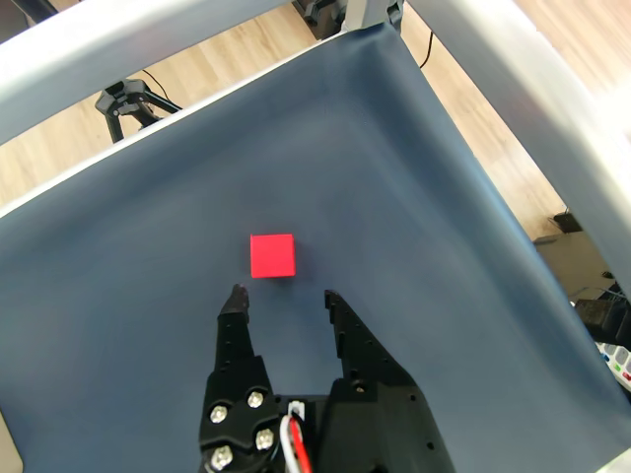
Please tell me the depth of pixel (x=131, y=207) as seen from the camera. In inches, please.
The depth is 7.6 inches.
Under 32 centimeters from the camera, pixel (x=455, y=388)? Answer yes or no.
yes
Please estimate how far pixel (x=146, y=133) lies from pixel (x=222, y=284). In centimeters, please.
I get 13.6 centimeters.
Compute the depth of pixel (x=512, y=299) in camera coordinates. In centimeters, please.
Around 18.4 centimeters.
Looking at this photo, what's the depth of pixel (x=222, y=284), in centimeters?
Approximately 18.8 centimeters.
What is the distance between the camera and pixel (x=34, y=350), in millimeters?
It's about 175 millimeters away.
